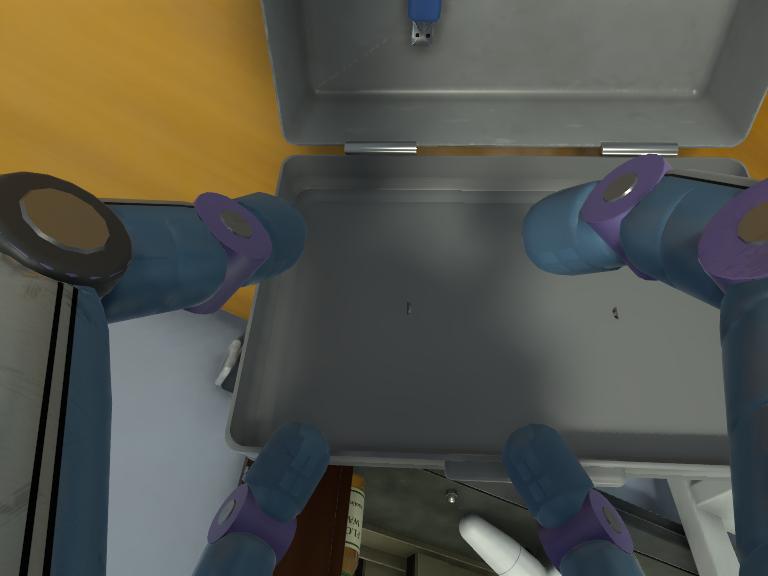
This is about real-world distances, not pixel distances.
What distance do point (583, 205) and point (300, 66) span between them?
0.810 feet

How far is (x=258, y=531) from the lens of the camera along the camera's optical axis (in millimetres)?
168

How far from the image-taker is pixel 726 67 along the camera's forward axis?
309 millimetres

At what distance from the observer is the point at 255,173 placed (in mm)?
392

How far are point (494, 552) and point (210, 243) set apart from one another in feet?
1.735

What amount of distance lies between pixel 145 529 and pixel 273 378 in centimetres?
17.9

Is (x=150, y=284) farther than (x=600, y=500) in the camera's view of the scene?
No

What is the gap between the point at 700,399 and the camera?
0.256 m

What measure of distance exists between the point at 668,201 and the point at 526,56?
0.253m

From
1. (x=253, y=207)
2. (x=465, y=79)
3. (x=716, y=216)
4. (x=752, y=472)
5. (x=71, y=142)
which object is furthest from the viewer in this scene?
(x=71, y=142)

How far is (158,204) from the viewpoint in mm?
107

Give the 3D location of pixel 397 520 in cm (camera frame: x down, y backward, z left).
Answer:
(24.3, -58.9, -1.4)

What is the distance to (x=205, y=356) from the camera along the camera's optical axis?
0.470 metres

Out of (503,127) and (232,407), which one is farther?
(503,127)

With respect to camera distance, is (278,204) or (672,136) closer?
(278,204)

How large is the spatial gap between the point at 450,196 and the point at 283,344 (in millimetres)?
129

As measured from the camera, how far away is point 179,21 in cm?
32.7

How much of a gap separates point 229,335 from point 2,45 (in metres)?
0.262

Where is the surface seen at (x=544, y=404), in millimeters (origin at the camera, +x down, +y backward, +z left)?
(53, -258, -74)

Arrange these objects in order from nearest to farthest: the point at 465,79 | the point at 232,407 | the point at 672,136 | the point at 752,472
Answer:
the point at 752,472, the point at 232,407, the point at 672,136, the point at 465,79

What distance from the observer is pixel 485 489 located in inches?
21.08

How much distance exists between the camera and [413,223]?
12.55 inches

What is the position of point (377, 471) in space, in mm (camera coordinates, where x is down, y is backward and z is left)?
(171, -525, 6)
